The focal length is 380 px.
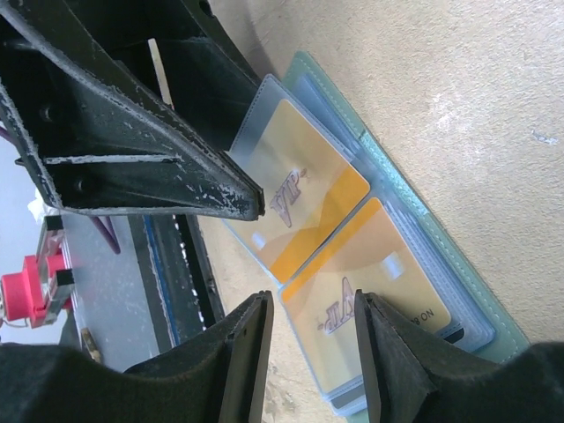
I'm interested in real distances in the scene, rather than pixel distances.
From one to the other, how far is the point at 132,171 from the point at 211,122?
2.04 inches

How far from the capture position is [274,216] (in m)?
0.197

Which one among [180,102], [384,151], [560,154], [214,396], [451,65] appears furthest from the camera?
[180,102]

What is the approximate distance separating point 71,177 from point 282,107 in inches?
3.53

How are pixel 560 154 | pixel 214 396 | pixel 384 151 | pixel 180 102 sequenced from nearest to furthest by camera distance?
pixel 214 396
pixel 560 154
pixel 384 151
pixel 180 102

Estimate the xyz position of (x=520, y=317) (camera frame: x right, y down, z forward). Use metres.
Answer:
(0.077, 0.035, 0.116)

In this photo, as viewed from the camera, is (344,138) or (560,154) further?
(344,138)

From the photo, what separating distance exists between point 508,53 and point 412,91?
0.035 meters

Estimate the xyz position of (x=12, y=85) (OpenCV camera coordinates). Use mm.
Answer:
(-88, -41, 134)

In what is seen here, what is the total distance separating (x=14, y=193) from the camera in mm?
2682

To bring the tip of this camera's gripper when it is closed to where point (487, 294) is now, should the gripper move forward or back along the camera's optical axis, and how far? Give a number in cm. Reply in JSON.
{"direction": "back", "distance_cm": 2.1}

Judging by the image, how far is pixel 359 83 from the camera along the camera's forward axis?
6.35 inches

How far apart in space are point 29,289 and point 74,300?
0.281 metres

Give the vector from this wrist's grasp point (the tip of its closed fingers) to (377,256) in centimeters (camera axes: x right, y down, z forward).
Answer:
(2.8, -1.9, 1.0)

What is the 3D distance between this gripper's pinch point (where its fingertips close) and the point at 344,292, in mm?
31

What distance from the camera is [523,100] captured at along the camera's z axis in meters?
0.110

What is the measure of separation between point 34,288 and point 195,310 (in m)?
0.850

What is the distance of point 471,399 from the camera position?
4.4cm

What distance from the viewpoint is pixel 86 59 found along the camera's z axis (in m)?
0.126

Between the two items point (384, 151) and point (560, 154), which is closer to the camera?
point (560, 154)

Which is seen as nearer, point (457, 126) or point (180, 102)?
point (457, 126)

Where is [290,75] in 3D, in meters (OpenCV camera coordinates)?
(0.005, -0.070, 0.198)

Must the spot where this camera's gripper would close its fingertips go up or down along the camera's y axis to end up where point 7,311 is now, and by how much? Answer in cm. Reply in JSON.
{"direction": "down", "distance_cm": 20.1}

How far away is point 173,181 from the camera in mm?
150

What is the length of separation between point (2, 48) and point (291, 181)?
0.113 m

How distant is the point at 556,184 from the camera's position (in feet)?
0.343

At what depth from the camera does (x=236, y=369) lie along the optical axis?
94mm
